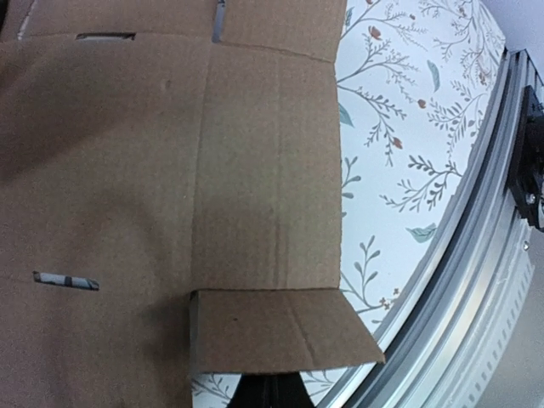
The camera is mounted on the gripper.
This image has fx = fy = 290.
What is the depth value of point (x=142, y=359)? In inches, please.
Estimated at 3.4 in.
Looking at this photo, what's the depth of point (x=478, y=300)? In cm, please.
Its depth is about 17.4 cm.
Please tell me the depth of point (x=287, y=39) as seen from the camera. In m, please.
0.116 m.
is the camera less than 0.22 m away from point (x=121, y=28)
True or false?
True.
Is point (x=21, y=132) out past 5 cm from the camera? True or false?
True.
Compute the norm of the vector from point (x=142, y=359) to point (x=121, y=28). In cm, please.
Around 12.7 cm, point to point.
